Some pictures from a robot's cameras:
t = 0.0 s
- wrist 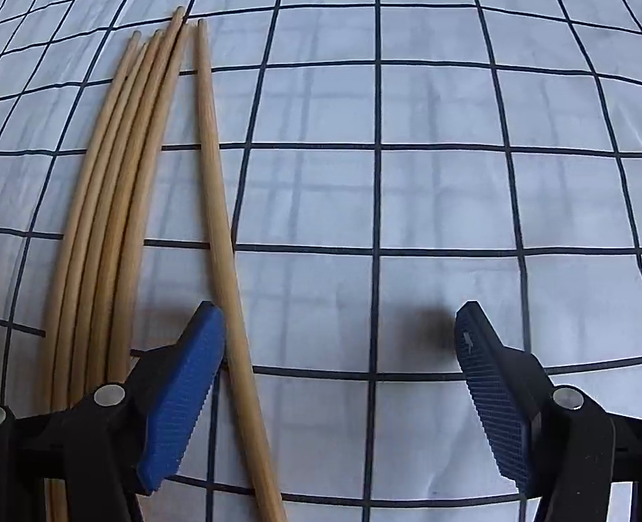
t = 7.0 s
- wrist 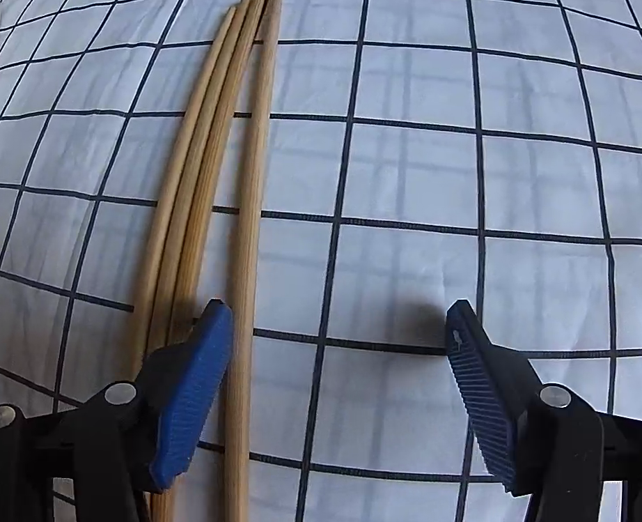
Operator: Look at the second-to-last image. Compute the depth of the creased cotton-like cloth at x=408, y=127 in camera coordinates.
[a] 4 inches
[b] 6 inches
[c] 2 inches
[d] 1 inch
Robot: b
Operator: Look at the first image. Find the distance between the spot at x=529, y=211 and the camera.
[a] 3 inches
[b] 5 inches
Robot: b
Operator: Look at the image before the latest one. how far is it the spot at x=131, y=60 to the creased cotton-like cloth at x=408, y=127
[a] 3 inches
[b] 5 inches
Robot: b
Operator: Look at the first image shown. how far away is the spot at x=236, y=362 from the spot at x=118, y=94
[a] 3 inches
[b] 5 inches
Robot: b
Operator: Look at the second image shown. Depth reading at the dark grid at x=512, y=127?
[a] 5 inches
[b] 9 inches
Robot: a
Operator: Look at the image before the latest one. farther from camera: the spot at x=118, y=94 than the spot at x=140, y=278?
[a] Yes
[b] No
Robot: a
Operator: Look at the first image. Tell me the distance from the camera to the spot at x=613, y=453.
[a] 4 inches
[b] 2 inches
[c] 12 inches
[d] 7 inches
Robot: b
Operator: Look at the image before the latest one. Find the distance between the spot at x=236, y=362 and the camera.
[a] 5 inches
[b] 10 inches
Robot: a
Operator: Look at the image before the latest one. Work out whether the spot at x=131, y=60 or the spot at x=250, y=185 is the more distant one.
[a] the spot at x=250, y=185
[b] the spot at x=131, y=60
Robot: b
